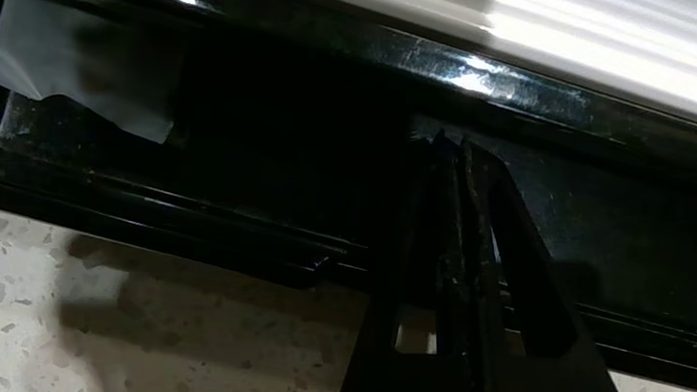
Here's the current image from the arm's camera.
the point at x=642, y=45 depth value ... 8.5 cm
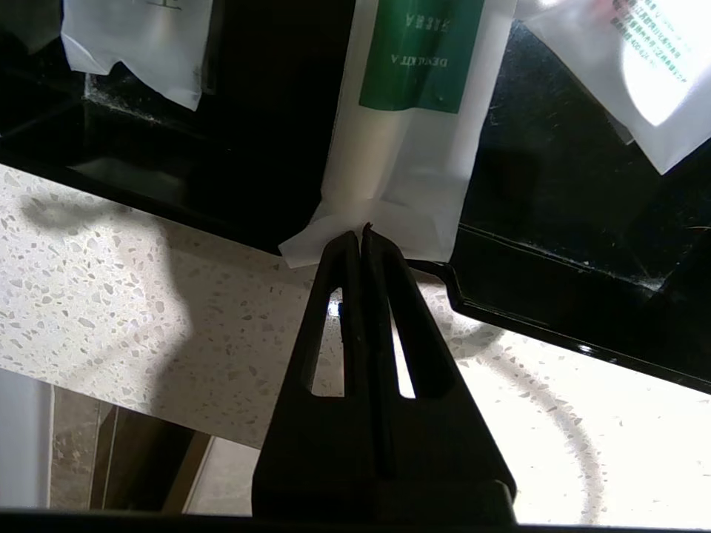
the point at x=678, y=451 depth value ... 21.2 cm
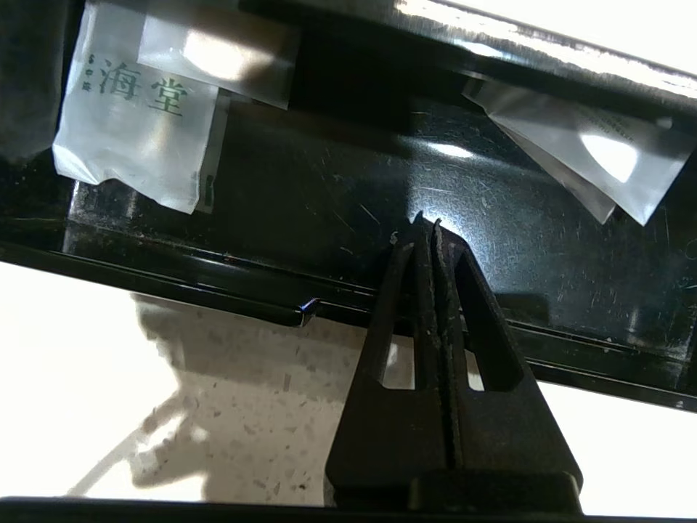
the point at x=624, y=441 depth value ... 15.6 cm
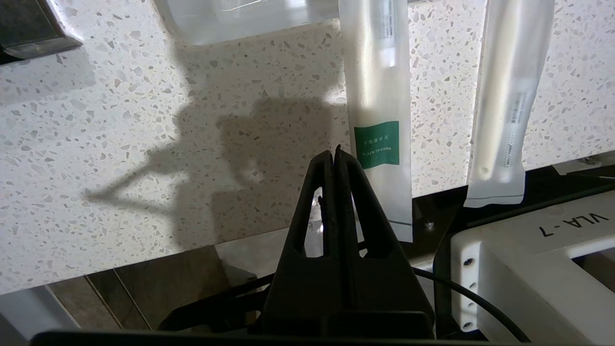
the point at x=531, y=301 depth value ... 23.9 cm
